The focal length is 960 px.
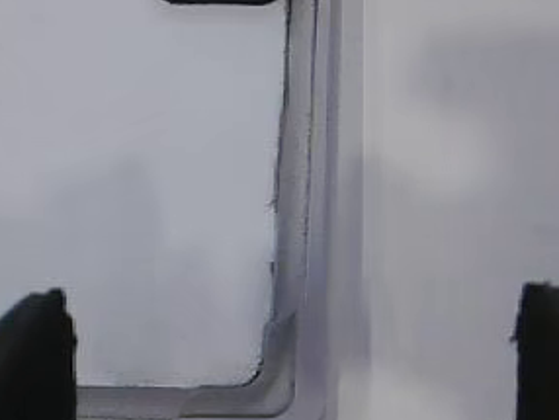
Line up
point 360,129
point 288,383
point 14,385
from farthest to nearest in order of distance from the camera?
point 360,129, point 288,383, point 14,385

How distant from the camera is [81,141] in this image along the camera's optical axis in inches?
13.89

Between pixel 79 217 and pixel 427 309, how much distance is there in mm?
124

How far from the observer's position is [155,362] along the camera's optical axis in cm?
30.8

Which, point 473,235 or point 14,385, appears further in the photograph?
point 473,235

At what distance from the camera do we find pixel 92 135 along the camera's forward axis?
354 mm

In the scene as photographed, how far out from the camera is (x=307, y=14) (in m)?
0.379

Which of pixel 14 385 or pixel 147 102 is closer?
pixel 14 385

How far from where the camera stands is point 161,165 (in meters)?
0.346

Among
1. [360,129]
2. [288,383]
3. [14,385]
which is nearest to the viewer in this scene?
[14,385]

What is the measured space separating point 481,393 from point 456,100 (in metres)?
0.115

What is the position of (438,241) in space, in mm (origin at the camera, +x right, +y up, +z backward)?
(56, -11, -335)

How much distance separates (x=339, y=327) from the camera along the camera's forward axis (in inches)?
12.63

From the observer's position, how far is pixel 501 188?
34.5 centimetres

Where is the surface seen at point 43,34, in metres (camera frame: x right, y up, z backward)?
(-0.093, 0.070, -0.379)

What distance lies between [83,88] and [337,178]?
103mm

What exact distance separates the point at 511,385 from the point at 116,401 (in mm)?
124

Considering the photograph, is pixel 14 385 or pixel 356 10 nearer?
pixel 14 385

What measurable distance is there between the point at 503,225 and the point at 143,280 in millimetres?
126

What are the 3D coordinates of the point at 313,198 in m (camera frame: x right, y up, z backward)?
(0.012, 0.004, -0.338)

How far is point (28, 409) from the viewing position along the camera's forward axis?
0.103m

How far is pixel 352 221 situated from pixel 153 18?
0.390 feet

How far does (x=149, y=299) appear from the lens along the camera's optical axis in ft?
1.048
